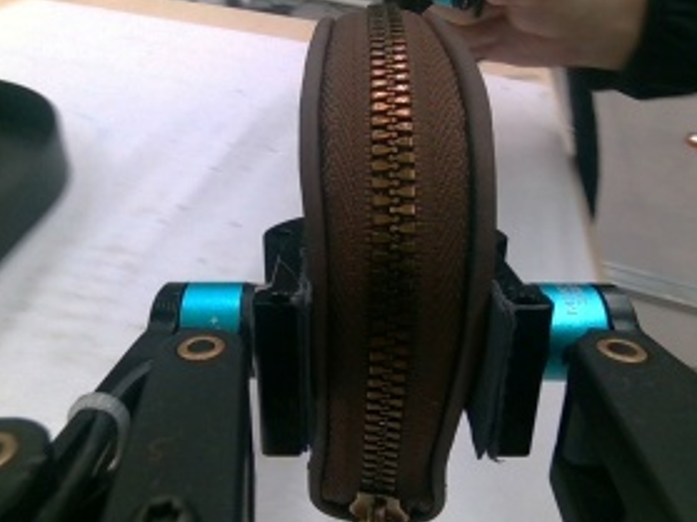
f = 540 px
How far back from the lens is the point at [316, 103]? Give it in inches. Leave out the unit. 3.3
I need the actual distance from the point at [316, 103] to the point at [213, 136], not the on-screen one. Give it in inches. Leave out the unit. 11.3
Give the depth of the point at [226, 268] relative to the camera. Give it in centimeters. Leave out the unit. 26.4
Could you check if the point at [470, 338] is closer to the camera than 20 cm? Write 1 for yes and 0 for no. 1
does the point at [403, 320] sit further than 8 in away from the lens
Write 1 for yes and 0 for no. 0
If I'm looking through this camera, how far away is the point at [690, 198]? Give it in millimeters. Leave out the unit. 1675
